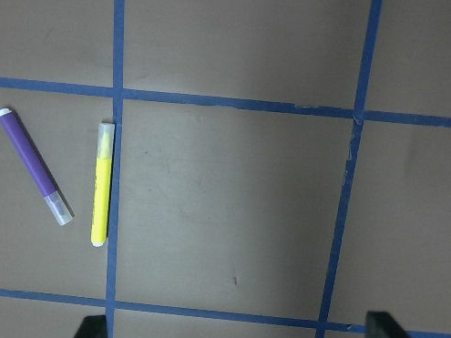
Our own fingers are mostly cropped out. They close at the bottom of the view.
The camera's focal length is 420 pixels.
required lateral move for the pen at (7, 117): left
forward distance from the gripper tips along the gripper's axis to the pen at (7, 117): 27.4 cm
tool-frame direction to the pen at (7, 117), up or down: up
